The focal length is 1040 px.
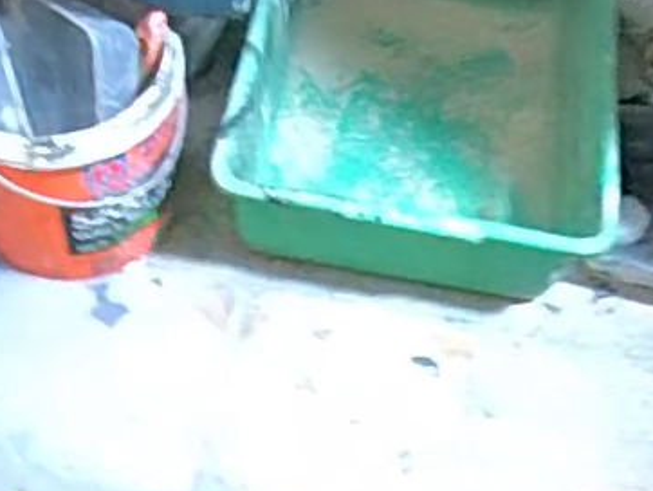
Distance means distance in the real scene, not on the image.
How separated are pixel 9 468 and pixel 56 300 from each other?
0.475ft

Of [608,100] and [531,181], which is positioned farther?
[531,181]

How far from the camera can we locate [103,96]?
0.76 meters

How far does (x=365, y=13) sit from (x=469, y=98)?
142 mm

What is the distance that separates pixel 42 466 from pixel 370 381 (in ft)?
0.86

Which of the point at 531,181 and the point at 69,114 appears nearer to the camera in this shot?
the point at 69,114

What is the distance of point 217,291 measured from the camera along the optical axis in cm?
86.3

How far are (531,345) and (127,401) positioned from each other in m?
0.33

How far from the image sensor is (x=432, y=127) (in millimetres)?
976

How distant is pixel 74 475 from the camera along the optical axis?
770 millimetres

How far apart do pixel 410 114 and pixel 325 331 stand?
24.5 centimetres

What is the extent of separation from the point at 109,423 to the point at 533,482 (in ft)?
1.07

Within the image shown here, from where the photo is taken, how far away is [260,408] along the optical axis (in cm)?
81.4

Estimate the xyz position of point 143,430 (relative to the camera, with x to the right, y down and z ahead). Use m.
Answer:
(-0.141, 0.141, 0.794)

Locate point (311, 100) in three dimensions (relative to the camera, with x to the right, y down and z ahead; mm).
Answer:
(-15, -136, 968)

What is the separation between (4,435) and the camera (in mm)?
777

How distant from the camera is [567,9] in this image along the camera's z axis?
101.4 centimetres

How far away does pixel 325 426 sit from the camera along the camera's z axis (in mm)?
812

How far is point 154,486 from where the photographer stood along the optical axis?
774mm

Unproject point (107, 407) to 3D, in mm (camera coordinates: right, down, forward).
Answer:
(-170, 125, 800)
